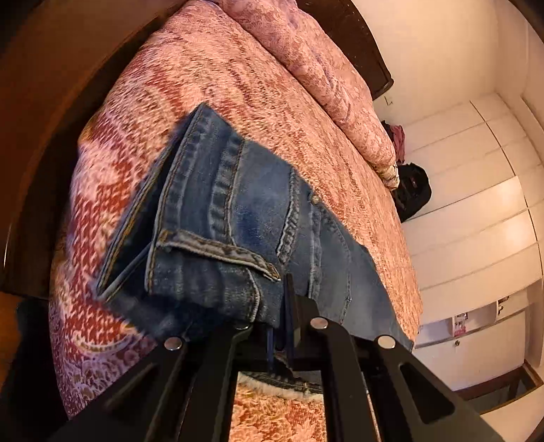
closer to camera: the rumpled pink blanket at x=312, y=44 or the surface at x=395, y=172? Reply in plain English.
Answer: For the rumpled pink blanket at x=312, y=44 versus the surface at x=395, y=172, closer to the camera is the rumpled pink blanket at x=312, y=44.
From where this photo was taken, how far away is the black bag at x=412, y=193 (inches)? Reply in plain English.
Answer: Seen from the camera, the black bag at x=412, y=193 lies at a depth of 77.9 in.
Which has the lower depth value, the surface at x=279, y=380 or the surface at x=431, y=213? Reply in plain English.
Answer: The surface at x=279, y=380 and the surface at x=431, y=213 differ in depth, and the closer of them is the surface at x=279, y=380.
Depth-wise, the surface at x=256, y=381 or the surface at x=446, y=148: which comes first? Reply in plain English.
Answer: In the comparison between the surface at x=256, y=381 and the surface at x=446, y=148, the closer to the camera is the surface at x=256, y=381.
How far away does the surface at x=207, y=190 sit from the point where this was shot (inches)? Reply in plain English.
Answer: In this image, the depth of the surface at x=207, y=190 is roughly 5.0 in.
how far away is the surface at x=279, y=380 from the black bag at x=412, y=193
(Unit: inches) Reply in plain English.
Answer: The distance from the black bag at x=412, y=193 to the surface at x=279, y=380 is 95.6 in.
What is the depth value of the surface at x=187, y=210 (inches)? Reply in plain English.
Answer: The camera is separated from the surface at x=187, y=210 by 4.3 in.
